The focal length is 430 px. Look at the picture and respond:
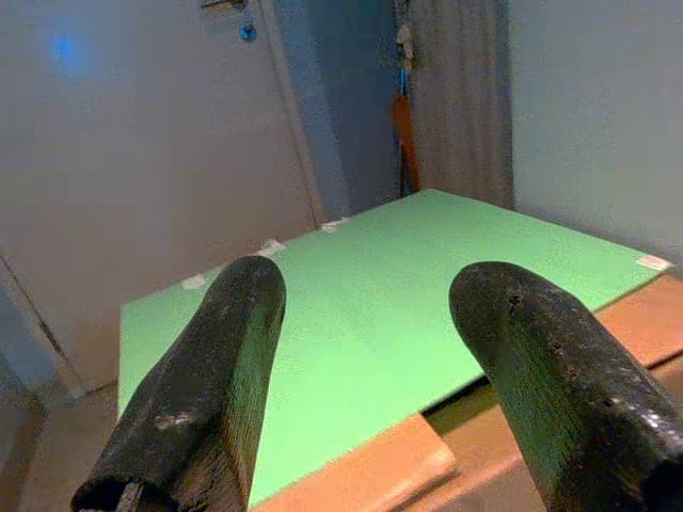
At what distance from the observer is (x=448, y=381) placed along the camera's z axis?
0.40 metres

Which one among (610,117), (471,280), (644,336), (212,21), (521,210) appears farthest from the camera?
(212,21)

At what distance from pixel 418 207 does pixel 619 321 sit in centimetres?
41.5

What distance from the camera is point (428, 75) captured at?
96.6 cm

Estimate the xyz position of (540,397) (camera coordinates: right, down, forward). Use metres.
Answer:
(0.033, 0.024, 0.071)

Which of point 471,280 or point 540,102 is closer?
point 471,280

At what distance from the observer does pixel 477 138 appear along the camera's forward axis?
0.89 m

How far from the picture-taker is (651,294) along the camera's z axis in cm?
45.3

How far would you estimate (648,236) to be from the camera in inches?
19.92

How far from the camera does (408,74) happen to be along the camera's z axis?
3.333 feet

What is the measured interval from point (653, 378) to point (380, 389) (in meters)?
0.36

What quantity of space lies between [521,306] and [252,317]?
48 mm

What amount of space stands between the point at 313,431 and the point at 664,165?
457 mm

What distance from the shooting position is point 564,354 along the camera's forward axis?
6.5 centimetres

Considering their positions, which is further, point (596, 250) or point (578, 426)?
point (596, 250)

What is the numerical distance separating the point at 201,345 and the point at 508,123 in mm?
681

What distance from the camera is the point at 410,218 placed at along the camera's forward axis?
0.76 m

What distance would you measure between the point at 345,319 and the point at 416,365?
11.9 cm

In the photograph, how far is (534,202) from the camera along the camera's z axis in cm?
65.8

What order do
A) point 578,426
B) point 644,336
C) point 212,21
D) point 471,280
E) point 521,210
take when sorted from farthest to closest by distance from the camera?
point 212,21, point 521,210, point 644,336, point 471,280, point 578,426

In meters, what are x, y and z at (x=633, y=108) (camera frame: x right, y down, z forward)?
(0.321, -0.157, 0.474)

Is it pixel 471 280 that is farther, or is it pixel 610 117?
pixel 610 117

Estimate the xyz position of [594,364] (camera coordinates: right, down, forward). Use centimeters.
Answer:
(3.7, 1.6, 6.3)
